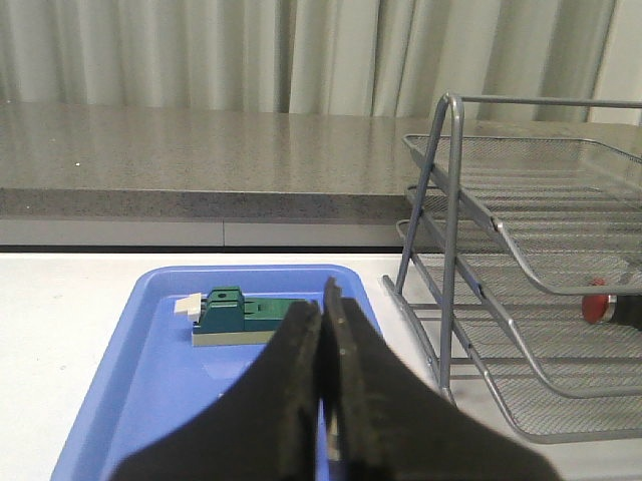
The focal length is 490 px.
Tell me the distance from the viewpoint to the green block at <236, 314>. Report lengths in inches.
about 19.7 inches

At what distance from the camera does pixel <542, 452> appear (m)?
about 0.406 meters

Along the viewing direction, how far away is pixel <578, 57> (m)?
about 1.289 meters

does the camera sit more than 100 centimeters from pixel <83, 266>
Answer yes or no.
no

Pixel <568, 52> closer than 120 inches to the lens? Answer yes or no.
yes

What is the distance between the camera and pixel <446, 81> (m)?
about 1.278 meters

